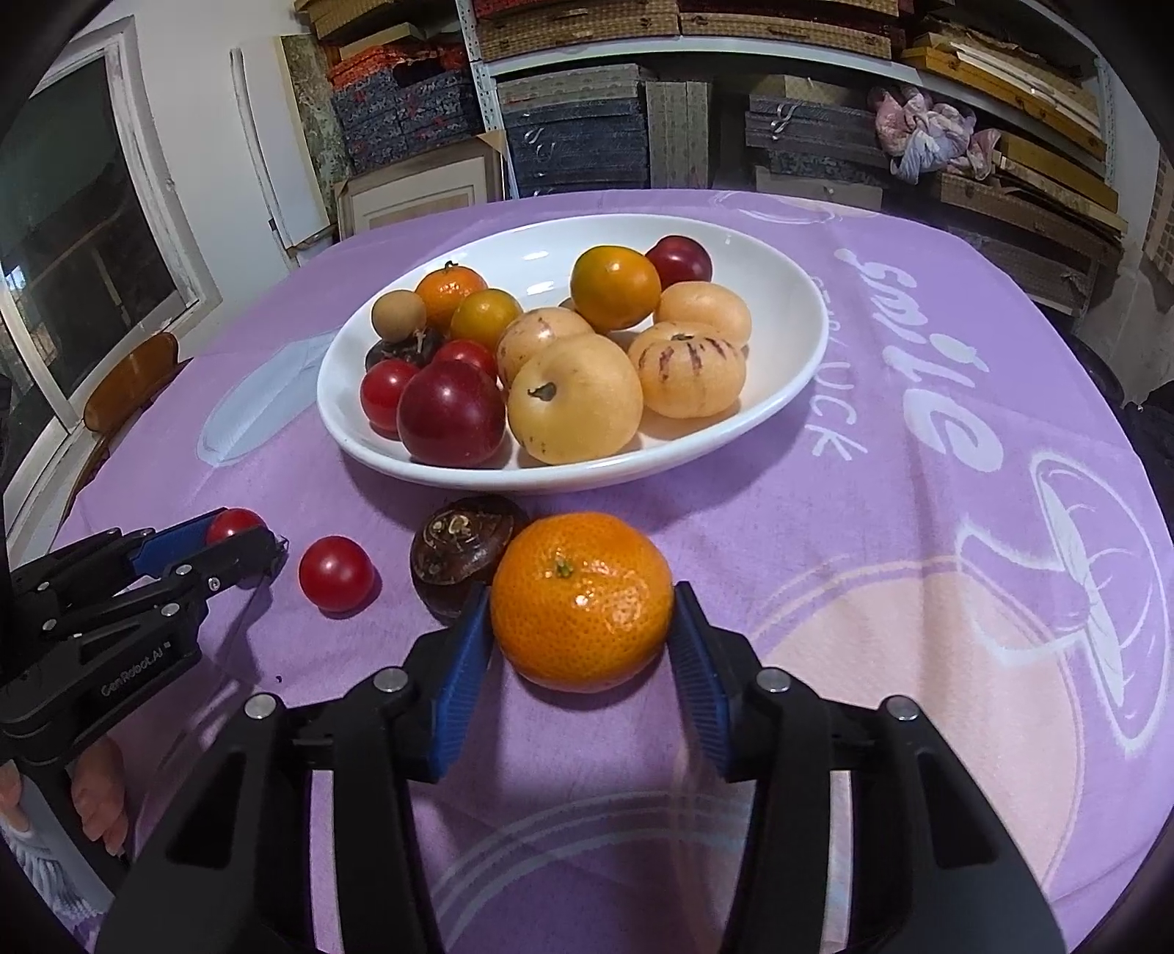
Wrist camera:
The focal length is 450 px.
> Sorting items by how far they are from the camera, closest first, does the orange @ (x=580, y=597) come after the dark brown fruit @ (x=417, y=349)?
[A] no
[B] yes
[A]
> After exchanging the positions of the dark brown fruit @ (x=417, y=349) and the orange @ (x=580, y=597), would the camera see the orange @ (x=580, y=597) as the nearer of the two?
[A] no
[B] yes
[A]
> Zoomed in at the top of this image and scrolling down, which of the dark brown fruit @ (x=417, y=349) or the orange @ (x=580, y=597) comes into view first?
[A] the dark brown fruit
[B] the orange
[A]
